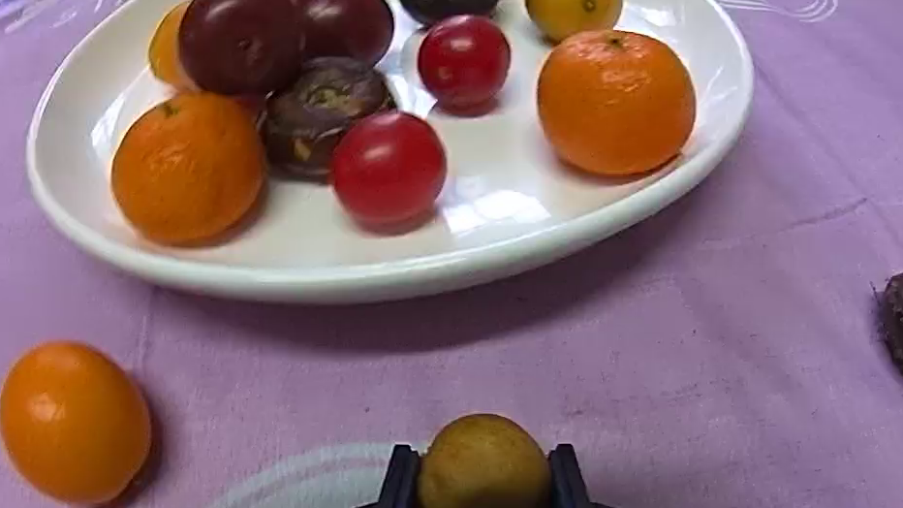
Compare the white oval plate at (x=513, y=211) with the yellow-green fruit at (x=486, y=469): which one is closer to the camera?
yellow-green fruit
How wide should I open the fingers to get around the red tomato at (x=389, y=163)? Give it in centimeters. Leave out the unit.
2.9
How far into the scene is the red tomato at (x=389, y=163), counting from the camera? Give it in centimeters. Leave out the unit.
14.0
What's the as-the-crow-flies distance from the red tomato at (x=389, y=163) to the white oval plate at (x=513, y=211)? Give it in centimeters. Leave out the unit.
3.8
